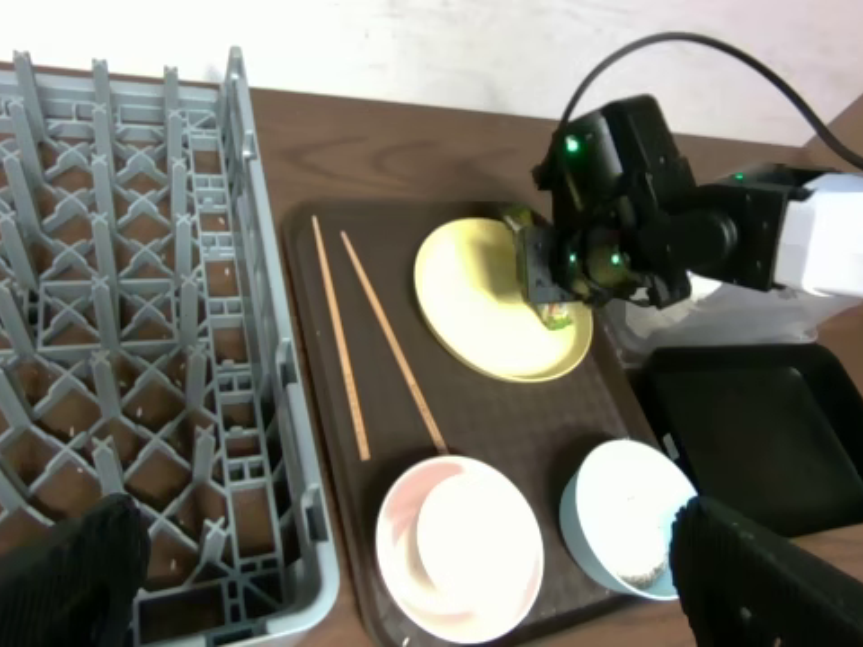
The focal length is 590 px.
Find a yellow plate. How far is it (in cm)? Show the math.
Location: (479, 315)
Opposite edges: (427, 238), (564, 375)
Size in pixels = √((564 - 427)² + (375 - 238)²) = 194 px
Actual size ≈ 18.4 cm
Depth = focal length × actual size / size in pixels = 590 × 18.4 / 194 = 56.0 cm
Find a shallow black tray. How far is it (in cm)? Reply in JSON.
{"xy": [759, 412], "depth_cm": 61.0}
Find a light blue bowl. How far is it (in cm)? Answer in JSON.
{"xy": [622, 459], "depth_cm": 48.8}
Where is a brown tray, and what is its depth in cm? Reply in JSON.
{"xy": [527, 428], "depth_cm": 51.1}
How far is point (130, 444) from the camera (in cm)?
39.6
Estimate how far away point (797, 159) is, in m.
0.96
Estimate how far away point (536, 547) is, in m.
0.41
